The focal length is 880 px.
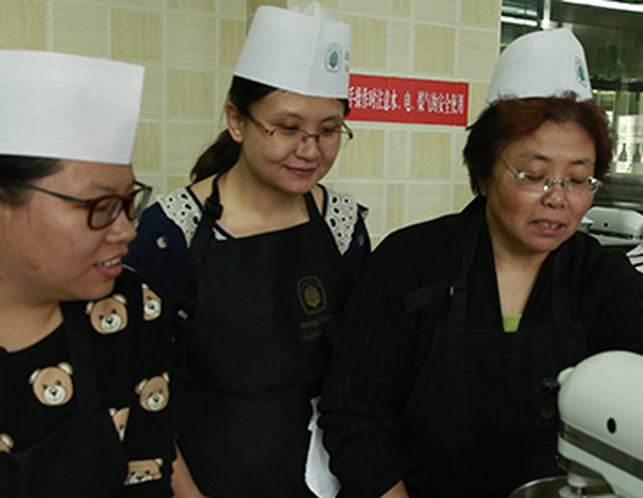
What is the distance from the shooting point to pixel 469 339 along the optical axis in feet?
4.82

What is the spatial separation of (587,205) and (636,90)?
4.06m

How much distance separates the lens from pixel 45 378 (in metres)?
1.13

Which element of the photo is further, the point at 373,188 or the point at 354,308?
the point at 373,188

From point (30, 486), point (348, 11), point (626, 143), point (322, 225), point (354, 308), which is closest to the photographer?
point (30, 486)

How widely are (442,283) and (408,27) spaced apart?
1574 millimetres

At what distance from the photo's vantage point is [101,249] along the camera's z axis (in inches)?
43.0

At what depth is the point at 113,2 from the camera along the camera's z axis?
2.73 metres

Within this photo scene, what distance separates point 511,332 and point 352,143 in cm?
141

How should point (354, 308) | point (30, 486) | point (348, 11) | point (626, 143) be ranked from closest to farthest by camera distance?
point (30, 486), point (354, 308), point (348, 11), point (626, 143)

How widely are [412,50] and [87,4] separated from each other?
99 cm

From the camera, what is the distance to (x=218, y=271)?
169 centimetres

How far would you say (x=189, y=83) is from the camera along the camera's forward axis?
2.86m

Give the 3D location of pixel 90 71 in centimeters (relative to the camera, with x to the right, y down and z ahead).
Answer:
(-29, -22, 115)

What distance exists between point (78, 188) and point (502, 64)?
88cm

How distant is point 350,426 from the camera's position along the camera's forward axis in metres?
1.42

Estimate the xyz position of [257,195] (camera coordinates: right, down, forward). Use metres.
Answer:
(-0.13, -0.10, 1.76)

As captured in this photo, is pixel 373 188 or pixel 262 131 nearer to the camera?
pixel 262 131

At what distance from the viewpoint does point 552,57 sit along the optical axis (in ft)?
5.09

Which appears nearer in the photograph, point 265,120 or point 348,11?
point 265,120

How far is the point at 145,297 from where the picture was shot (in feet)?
4.20

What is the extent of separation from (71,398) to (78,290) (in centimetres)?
15

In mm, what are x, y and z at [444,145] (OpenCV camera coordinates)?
(413, -345, 2945)
